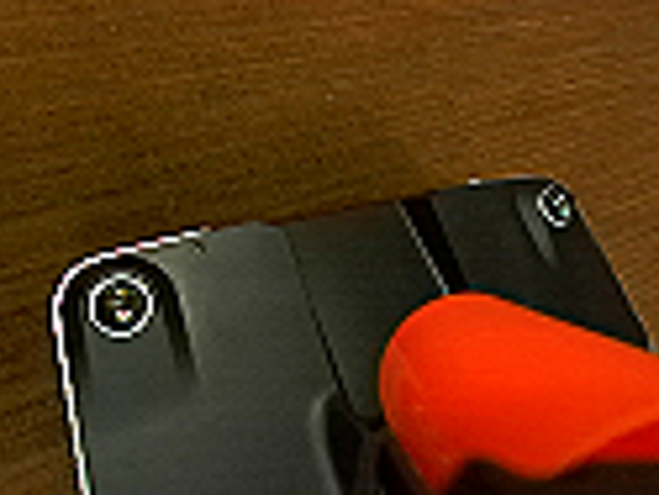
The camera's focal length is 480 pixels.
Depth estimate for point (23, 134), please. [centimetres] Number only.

74.0

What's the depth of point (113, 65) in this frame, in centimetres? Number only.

78.3

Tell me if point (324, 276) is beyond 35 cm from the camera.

yes

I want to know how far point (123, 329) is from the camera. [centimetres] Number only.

43.2

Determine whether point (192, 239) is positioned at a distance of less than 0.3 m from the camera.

no

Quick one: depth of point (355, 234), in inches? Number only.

24.0

